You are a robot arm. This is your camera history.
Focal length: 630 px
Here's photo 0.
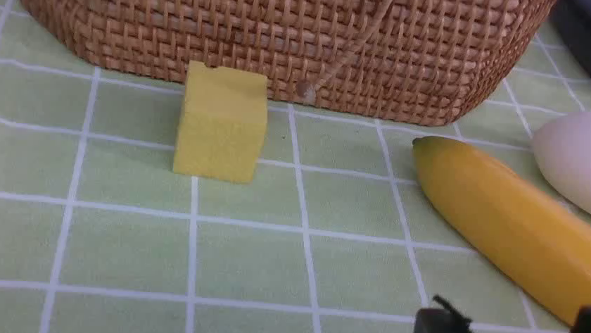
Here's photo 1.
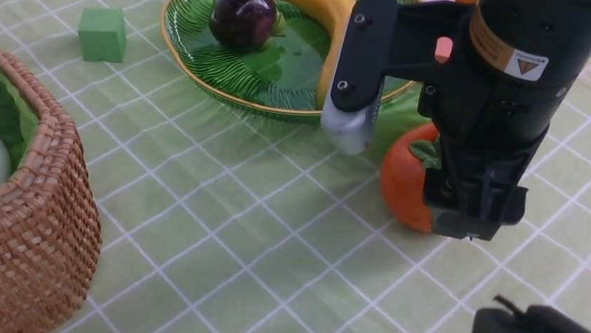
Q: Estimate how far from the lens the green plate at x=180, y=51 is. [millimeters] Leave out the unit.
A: 592
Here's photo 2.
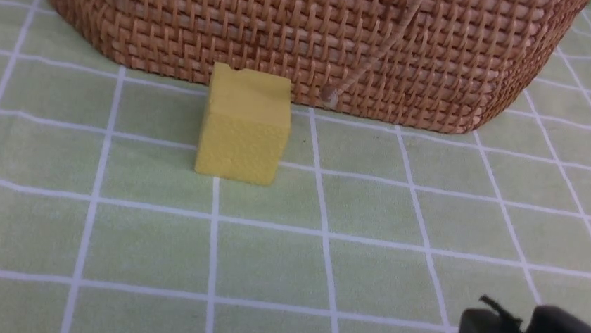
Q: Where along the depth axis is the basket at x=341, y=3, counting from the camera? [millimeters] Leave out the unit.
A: 268
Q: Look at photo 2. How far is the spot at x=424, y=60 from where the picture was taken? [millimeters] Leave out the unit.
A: 288
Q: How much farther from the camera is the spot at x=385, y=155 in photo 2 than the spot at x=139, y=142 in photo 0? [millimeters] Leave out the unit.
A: 48
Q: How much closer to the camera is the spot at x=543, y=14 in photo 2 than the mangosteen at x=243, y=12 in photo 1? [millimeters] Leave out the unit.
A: 304
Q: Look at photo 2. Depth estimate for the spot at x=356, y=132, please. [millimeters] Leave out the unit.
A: 318
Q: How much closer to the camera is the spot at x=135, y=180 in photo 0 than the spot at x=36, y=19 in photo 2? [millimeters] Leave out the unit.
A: 52
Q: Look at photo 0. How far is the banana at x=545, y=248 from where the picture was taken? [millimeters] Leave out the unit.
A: 253
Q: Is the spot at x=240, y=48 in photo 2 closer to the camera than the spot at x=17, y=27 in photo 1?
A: yes
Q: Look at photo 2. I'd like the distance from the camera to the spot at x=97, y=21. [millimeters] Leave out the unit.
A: 284
